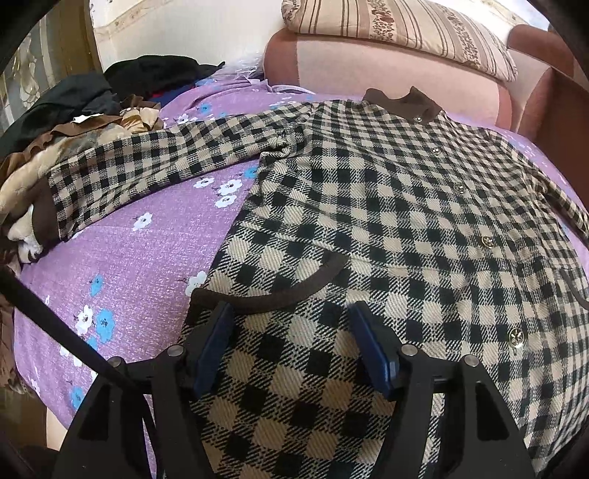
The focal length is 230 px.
How far is the spot at (359, 276) from where the picture was taken?

Roughly 5.3 inches.

Check if the spot at (308, 178) is closer to camera than the spot at (141, 347). Write 1 for yes and 0 for no.

0

depth of the spot at (192, 208)

Roughly 7.9 inches.

Which one's further back, the spot at (461, 261) or the spot at (301, 176)?

The spot at (301, 176).

How far would I have to move to get from the spot at (308, 178) to the spot at (141, 347) in a straight line?

Roughly 7.8 inches.

